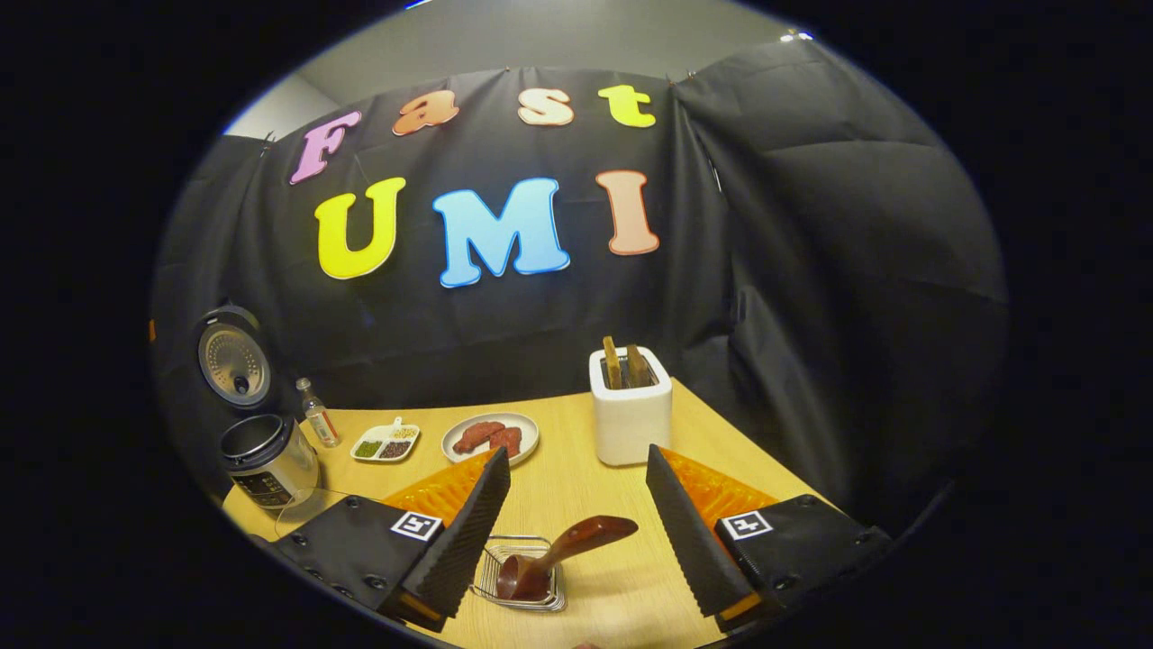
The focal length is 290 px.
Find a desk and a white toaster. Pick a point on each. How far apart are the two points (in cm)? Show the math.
Desk: at (558, 478), depth ≈ 40.6 cm
White toaster: at (630, 419), depth ≈ 38.1 cm
Offset in the image plane ≈ 16.6 cm
Depth offset = 40.6 - 38.1 = 2.5 cm
Total distance = sqrt(offset in the image plane^2 + depth offset^2) = sqrt(16.6^2 + 2.5^2) = 16.8 cm
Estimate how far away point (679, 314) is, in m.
0.89
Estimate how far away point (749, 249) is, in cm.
70.5
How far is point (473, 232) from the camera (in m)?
0.71
